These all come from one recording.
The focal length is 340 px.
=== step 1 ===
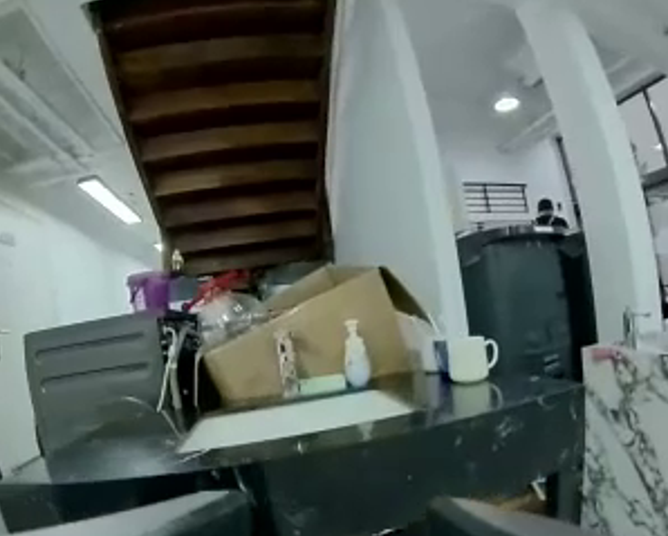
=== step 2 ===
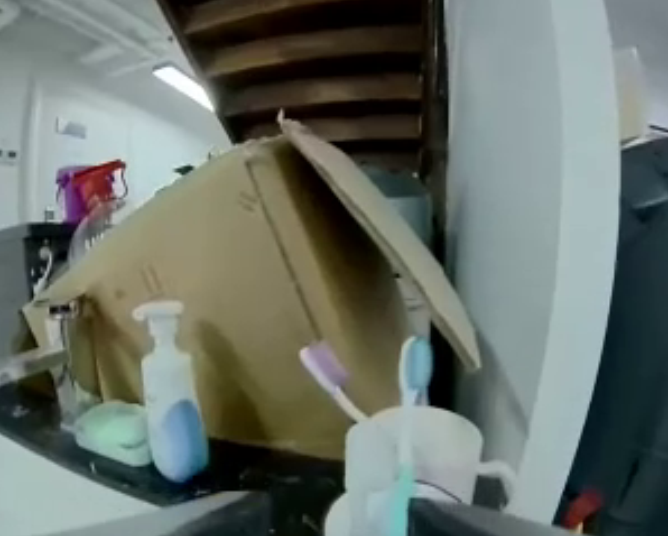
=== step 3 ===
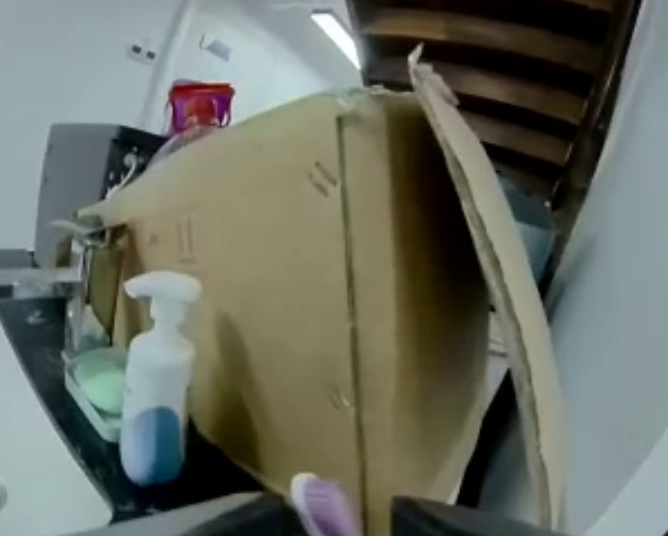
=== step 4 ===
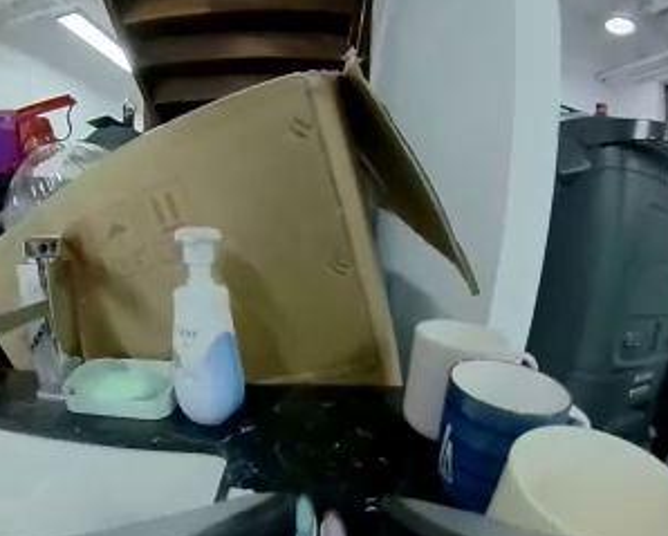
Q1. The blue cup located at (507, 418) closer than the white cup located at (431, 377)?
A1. yes

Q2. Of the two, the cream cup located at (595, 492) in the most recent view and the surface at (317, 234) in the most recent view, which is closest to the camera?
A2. the cream cup located at (595, 492) in the most recent view

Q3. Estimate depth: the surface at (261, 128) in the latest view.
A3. approximately 27.3cm

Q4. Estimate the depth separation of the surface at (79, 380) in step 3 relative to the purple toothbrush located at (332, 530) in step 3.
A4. approximately 19.2cm

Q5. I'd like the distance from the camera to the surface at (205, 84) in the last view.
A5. approximately 185.1cm

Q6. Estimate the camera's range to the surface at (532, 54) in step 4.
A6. approximately 51.1cm

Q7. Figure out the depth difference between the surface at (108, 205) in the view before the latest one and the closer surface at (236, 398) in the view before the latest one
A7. approximately 12.4cm

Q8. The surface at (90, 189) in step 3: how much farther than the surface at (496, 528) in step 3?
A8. approximately 58.6cm

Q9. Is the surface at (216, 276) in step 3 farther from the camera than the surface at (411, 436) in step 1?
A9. no

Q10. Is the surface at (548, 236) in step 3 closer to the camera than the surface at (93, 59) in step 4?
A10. yes

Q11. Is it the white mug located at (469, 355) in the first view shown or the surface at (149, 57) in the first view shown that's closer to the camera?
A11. the white mug located at (469, 355) in the first view shown

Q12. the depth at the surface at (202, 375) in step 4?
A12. approximately 25.9cm

